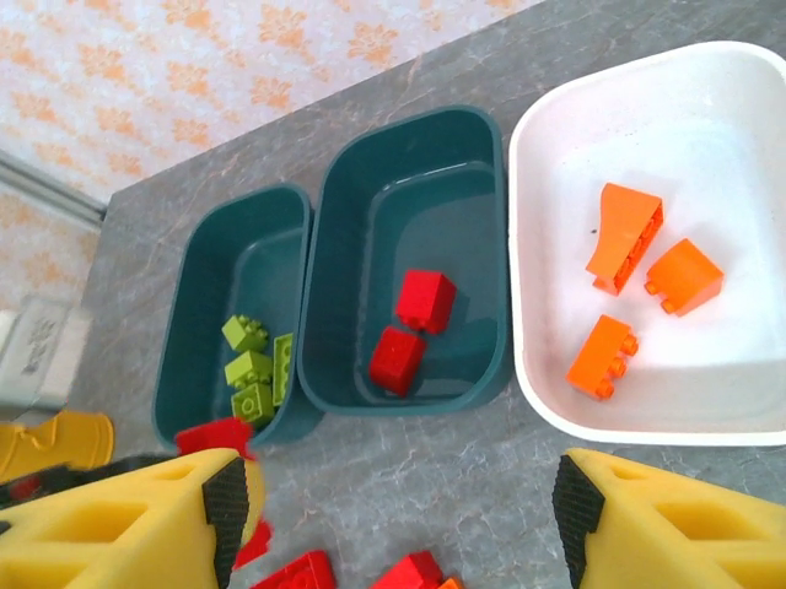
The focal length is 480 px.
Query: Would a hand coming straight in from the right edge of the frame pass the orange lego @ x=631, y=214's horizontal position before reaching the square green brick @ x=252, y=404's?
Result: yes
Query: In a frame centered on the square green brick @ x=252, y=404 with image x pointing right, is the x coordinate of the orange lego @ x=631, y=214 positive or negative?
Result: positive
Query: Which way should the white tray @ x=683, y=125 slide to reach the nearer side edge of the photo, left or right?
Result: right
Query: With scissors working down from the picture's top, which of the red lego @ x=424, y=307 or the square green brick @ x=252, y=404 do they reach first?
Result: the red lego
